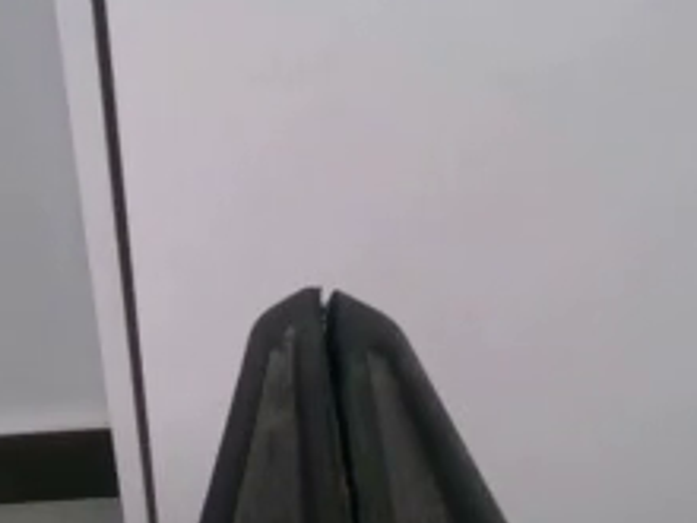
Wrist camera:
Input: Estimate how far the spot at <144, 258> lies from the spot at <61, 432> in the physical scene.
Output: Approx. 40.8 cm.
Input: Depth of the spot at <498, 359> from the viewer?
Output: Approx. 35.1 cm.
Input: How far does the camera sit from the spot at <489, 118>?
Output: Approx. 29.3 cm.
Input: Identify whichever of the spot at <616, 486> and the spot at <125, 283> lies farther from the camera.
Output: The spot at <616, 486>.
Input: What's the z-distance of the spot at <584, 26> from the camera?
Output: Approx. 28.2 cm.
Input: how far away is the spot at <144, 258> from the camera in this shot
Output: Approx. 30.3 cm.
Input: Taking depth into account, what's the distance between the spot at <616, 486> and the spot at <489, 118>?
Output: Approx. 17.9 cm.
